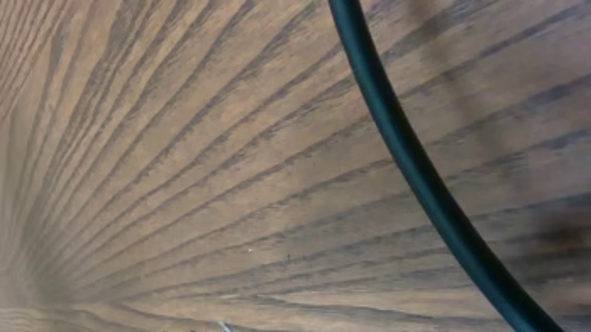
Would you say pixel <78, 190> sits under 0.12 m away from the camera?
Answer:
no
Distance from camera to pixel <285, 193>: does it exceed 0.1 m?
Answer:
yes
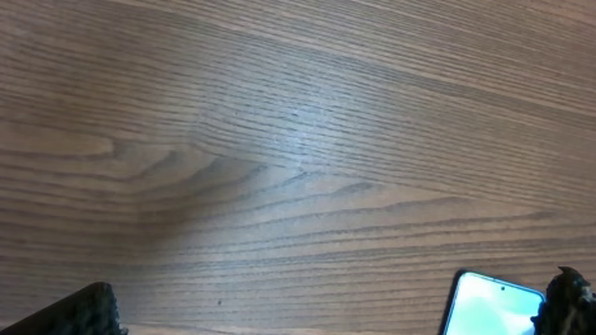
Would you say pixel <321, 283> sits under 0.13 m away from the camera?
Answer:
no
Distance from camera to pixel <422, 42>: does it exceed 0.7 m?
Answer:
no
